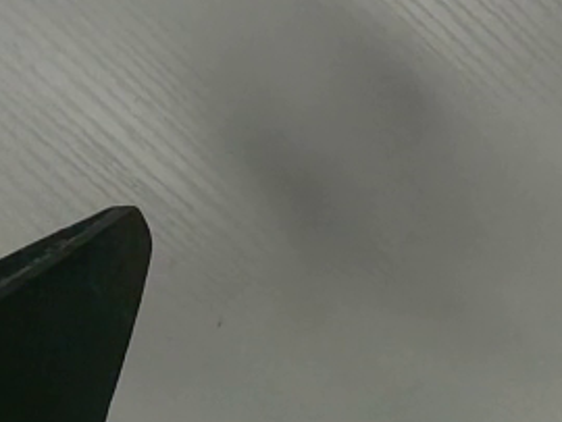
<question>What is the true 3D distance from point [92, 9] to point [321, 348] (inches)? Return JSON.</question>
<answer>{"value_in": 5.0}</answer>
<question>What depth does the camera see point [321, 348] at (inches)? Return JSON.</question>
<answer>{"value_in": 10.6}</answer>
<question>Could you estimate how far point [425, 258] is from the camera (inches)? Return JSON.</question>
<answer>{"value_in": 10.2}</answer>
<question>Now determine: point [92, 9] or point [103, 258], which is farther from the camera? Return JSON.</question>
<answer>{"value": "point [92, 9]"}</answer>
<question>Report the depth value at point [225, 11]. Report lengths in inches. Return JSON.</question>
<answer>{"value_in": 9.5}</answer>
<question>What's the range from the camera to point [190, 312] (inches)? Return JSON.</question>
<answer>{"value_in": 10.5}</answer>
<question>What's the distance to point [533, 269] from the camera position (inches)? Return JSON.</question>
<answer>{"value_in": 10.3}</answer>
